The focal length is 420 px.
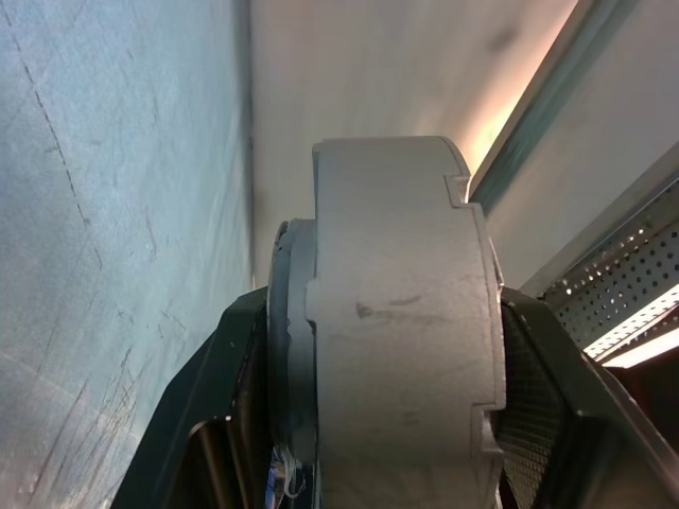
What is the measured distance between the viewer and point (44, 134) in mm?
125

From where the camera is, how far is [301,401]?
0.07 m

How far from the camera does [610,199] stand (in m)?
0.56

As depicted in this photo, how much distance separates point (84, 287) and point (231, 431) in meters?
0.13

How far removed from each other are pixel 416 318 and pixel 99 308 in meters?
0.16

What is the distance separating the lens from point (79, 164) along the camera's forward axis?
148mm

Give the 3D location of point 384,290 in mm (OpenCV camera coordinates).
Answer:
(8, 5, 70)

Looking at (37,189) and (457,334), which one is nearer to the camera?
(457,334)

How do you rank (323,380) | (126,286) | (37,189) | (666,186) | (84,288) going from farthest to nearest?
(666,186) → (126,286) → (84,288) → (37,189) → (323,380)

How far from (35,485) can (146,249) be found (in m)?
0.12

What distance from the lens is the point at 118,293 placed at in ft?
0.64

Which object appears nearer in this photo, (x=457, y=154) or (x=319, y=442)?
(x=319, y=442)

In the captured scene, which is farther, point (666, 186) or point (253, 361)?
point (666, 186)

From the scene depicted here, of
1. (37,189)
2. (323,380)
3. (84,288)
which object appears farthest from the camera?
(84,288)

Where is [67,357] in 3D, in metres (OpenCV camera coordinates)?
(-0.100, 0.037, 0.152)

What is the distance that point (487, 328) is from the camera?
6.8 cm

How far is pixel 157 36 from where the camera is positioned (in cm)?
21.3

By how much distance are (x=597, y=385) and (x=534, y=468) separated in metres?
0.02

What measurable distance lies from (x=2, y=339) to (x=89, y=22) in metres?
0.11

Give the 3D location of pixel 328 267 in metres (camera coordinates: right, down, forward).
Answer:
(-0.002, 0.002, 0.071)

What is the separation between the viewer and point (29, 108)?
116 mm

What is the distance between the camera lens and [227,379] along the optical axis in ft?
0.21

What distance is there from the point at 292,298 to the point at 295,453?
2.9 centimetres
